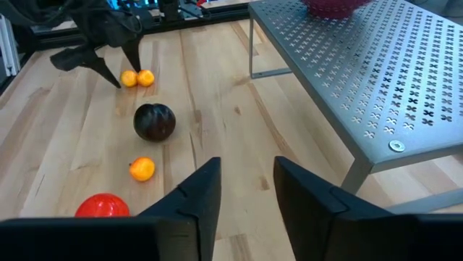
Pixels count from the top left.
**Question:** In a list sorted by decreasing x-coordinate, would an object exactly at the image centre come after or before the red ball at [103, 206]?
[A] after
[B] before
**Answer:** B

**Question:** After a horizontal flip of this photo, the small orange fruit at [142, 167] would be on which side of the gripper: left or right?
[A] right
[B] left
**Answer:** A

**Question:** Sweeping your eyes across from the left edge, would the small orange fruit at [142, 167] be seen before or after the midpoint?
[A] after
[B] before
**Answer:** B

